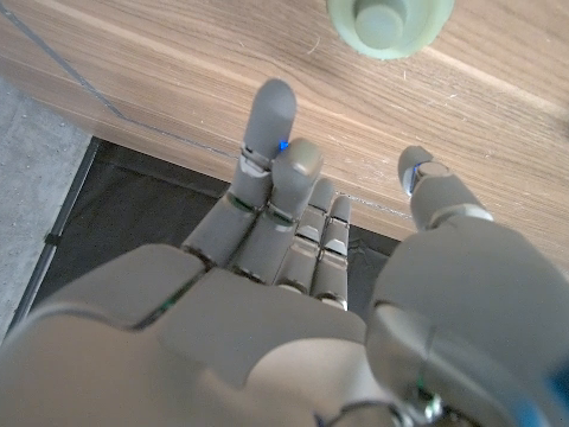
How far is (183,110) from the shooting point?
0.394 metres

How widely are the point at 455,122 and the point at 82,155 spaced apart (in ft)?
2.922

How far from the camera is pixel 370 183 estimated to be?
408 mm

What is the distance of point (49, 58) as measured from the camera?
383 mm

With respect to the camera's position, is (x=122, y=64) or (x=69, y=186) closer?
(x=122, y=64)

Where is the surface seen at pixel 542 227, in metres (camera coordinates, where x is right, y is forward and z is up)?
(0.371, 0.339, -0.018)

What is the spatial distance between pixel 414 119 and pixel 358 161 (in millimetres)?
126

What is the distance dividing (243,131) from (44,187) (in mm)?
602

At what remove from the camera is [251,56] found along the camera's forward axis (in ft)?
0.758

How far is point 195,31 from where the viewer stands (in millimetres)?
230

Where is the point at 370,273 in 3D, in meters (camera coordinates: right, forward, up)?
(0.254, 0.743, -0.162)

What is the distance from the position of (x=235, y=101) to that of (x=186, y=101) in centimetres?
8.3

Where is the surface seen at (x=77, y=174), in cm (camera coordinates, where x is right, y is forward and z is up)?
(-54.4, 77.8, 9.3)

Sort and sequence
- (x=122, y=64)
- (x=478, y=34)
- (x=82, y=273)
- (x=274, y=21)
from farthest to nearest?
(x=82, y=273), (x=122, y=64), (x=274, y=21), (x=478, y=34)

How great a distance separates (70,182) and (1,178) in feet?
0.552

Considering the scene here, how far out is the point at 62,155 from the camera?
2.372 feet

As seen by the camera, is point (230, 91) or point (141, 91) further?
point (141, 91)

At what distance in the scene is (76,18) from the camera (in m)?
0.274

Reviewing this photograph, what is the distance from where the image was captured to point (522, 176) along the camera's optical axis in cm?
24.6

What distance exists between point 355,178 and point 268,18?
0.265 m

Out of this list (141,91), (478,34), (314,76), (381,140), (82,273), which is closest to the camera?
(478,34)

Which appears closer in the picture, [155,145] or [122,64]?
[122,64]

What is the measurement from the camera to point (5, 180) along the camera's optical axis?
61.3 cm
